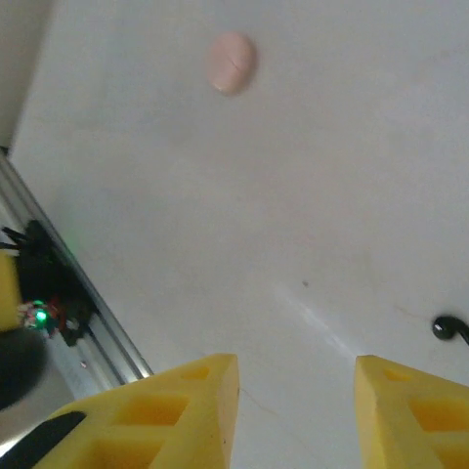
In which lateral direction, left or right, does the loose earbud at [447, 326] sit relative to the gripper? right
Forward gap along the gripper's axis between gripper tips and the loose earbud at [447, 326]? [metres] 0.11 metres
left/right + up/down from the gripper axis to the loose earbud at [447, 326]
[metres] 0.09 metres to the right and 0.08 metres down
